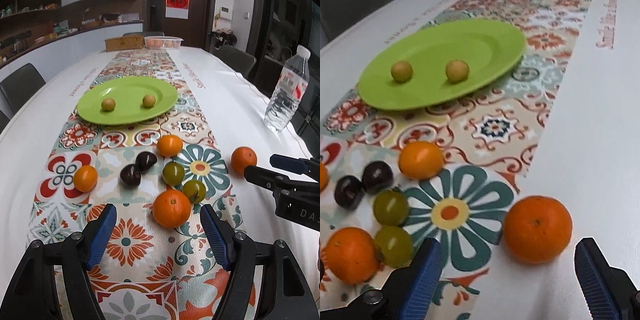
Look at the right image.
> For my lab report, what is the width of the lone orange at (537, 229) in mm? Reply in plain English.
Best guess: 40 mm.
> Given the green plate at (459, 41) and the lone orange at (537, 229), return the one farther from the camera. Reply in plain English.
The green plate is the more distant one.
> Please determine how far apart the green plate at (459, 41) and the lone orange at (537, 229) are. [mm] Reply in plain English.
315 mm or so.
